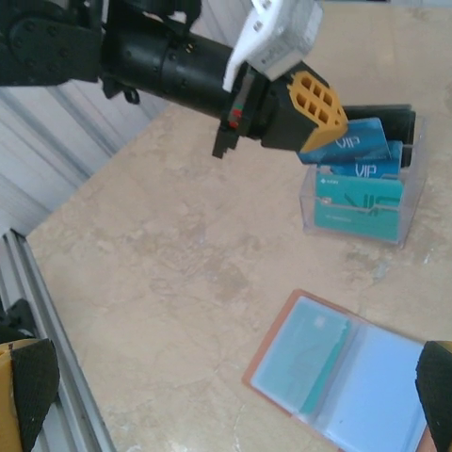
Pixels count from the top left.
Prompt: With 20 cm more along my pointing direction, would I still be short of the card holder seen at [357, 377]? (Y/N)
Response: N

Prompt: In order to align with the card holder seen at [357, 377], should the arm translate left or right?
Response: right

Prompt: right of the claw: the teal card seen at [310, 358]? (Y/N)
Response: Y

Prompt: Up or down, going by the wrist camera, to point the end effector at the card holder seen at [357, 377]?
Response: down

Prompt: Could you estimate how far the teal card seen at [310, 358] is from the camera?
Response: 32.7 cm

